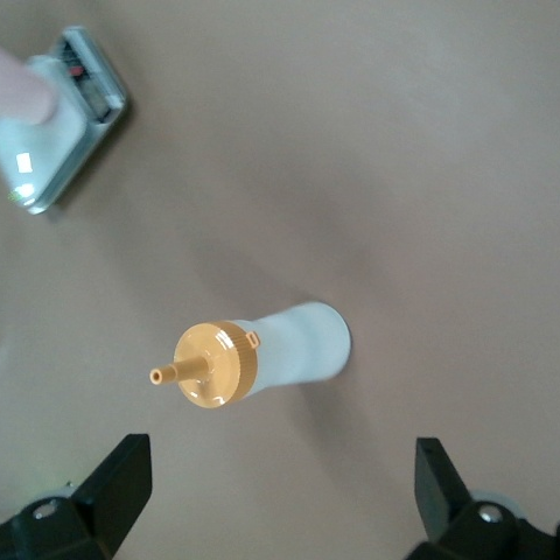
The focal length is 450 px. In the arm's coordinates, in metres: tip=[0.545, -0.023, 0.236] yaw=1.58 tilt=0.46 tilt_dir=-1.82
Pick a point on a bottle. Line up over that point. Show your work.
Bottle: at (261, 363)
Where the gripper would land: (422, 351)
Error right in the image ~ -0.074 m
Error up in the image ~ 0.009 m (measured parallel to the ground, though from here the point appears below the landing spot)
Image right, in the arm's axes = (cos(yaw), sin(yaw)) = (cos(1.58), sin(1.58)) = (-0.009, 1.000)
Image up, in the arm's axes = (-sin(yaw), cos(yaw)) = (-1.000, -0.009)
Move = error right * image right + error up * image up = -0.074 * (-0.009, 1.000) + 0.009 * (-1.000, -0.009) = (-0.008, -0.074) m
Target = tip + move = (0.545, -0.023) + (-0.008, -0.074) = (0.537, -0.097) m
Length of the move = sqrt((-0.008)**2 + (-0.074)**2) = 0.074 m
Lined up before the move (within 0.02 m)? 0.074 >= 0.02, so no
